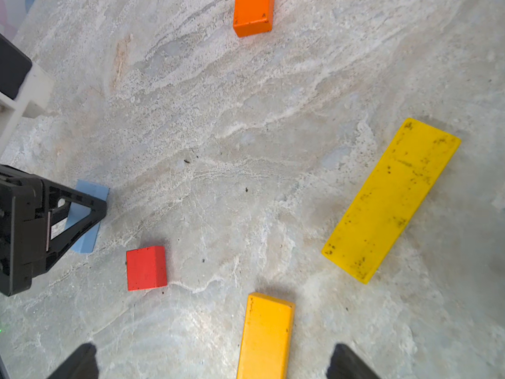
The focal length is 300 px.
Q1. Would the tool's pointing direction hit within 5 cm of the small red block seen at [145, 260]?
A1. No

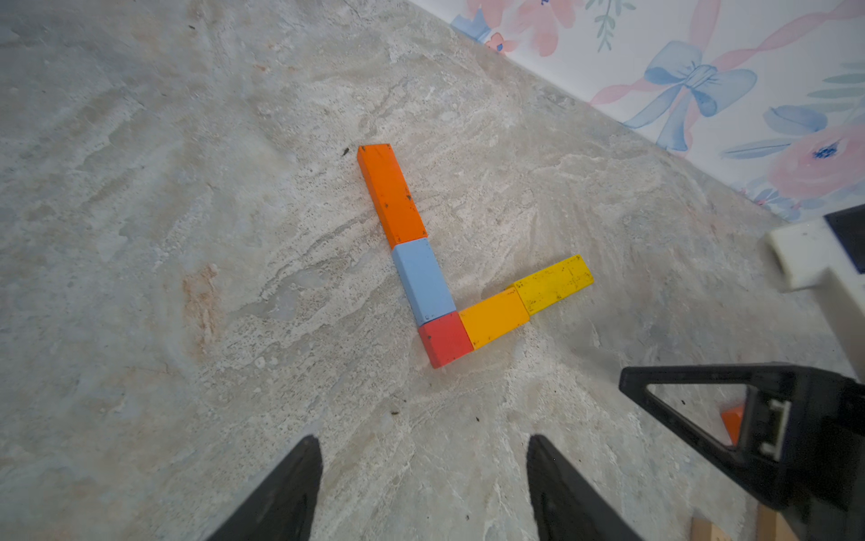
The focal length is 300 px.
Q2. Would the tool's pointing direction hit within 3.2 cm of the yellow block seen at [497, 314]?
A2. No

